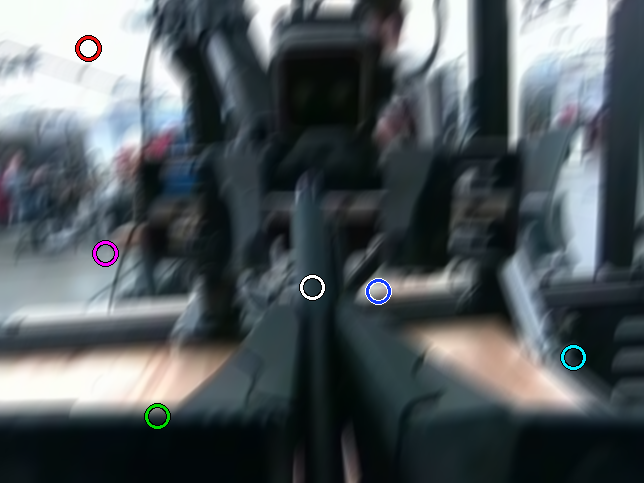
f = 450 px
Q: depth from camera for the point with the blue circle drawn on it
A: Approx. 0.70 meters
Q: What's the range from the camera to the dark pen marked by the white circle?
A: Approx. 0.11 meters
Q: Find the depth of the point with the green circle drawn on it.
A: Approx. 0.03 meters
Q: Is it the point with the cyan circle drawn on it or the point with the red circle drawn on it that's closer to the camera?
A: The point with the cyan circle drawn on it
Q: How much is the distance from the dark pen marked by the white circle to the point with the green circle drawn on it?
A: Approx. 0.07 meters
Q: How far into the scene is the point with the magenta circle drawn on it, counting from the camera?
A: Approx. 4.51 meters
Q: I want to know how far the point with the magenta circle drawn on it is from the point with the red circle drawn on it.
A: Approx. 2.17 meters
